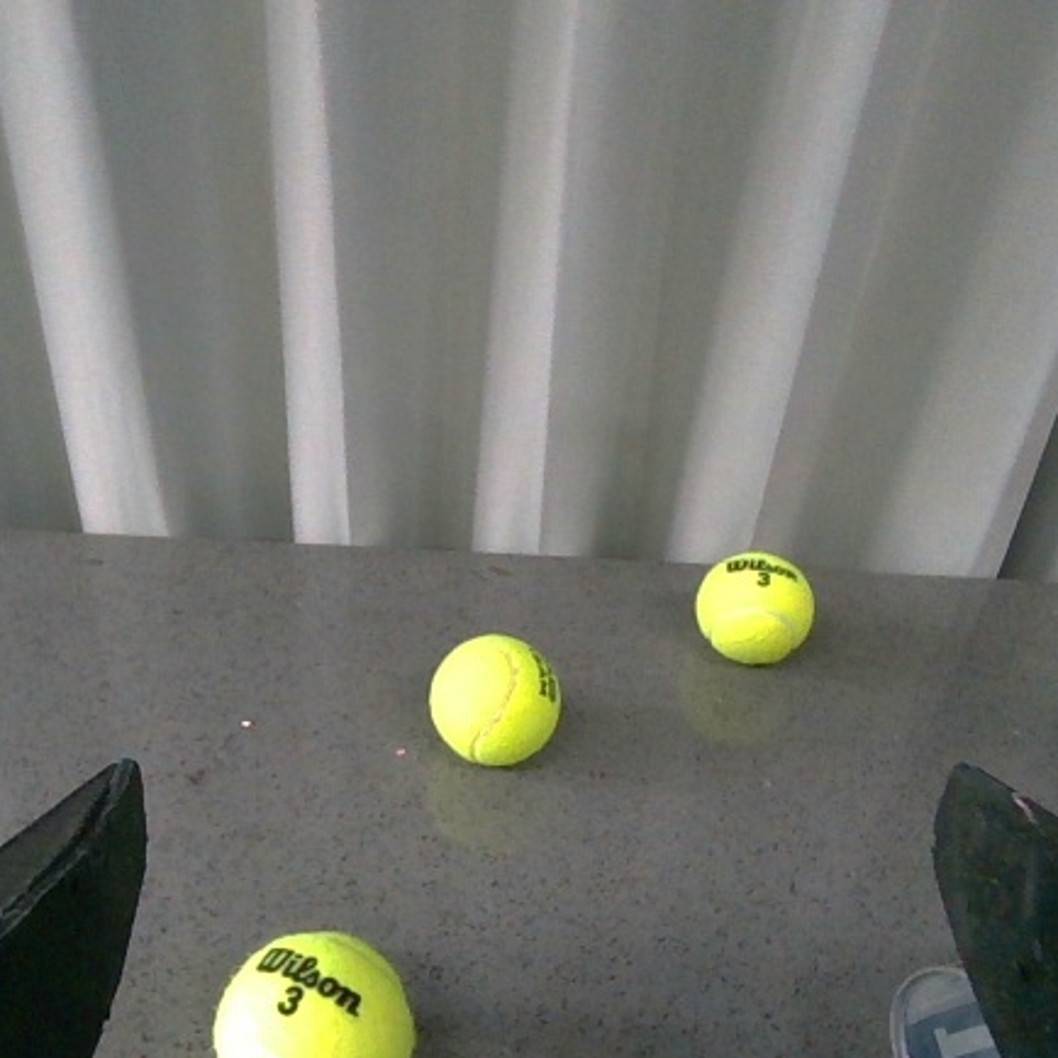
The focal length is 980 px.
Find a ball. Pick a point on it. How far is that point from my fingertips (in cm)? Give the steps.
Where the fingertips would meet: pixel (525, 804), depth: about 10.2 cm
Ball: pixel (313, 1025), depth: about 31.1 cm
Forward = object depth - fingertip depth = 31.1 - 10.2 = 20.9 cm
Right of the fingertips: about -5.0 cm
Down from the fingertips: about 11.5 cm
Straight-line distance = sqrt(forward^2 + right^2 + down^2) = sqrt(20.9^2 + (-5.0)^2 + 11.5^2) = 24.4 cm
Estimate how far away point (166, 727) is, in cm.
52.7
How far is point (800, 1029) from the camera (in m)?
0.386
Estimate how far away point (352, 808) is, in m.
0.481
